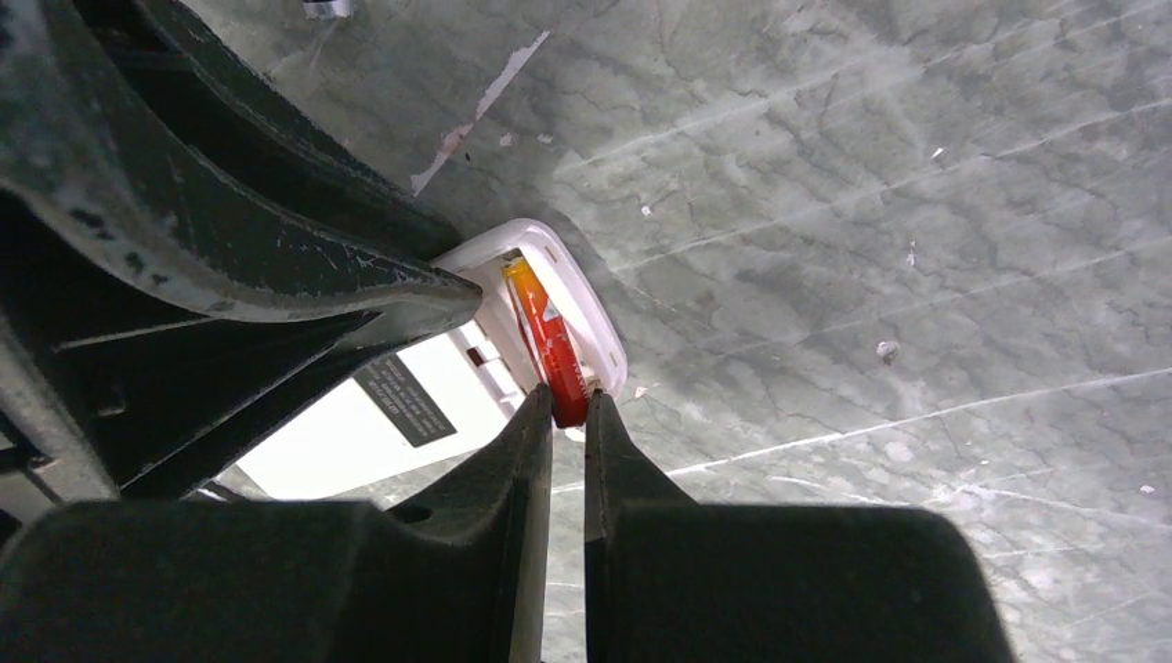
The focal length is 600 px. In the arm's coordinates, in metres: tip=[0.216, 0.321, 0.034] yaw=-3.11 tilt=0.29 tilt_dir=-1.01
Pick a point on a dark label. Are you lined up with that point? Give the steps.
Dark label: at (397, 392)
Where the gripper would land: (590, 341)
Gap right in the image ≈ -0.050 m
Gap up in the image ≈ -0.008 m
Image right, in the arm's axes = (cos(yaw), sin(yaw)) = (cos(-3.11), sin(-3.11)) = (-1.000, -0.032)
Image up, in the arm's axes = (-sin(yaw), cos(yaw)) = (0.032, -1.000)
Move = gap right × image right + gap up × image up = -0.050 × (-1.000, -0.032) + (-0.008) × (0.032, -1.000) = (0.050, 0.010) m
New position = tip + move = (0.216, 0.321) + (0.050, 0.010) = (0.266, 0.331) m
Distance to move = √(0.050² + 0.010²) = 0.051 m
Lined up (within 0.02 m)? 0.051 ≥ 0.02, so no
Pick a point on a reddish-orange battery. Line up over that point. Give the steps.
Reddish-orange battery: at (539, 318)
Where the gripper would land: (590, 341)
Gap right in the image ≈ -0.008 m
Gap up in the image ≈ 0.019 m
Image right, in the arm's axes = (cos(yaw), sin(yaw)) = (cos(-3.11), sin(-3.11)) = (-1.000, -0.032)
Image up, in the arm's axes = (-sin(yaw), cos(yaw)) = (0.032, -1.000)
Move = gap right × image right + gap up × image up = -0.008 × (-1.000, -0.032) + 0.019 × (0.032, -1.000) = (0.009, -0.019) m
New position = tip + move = (0.216, 0.321) + (0.009, -0.019) = (0.225, 0.302) m
Distance to move = √(0.009² + (-0.019)²) = 0.021 m
Lined up already (within 0.02 m)? 0.021 ≥ 0.02, so no
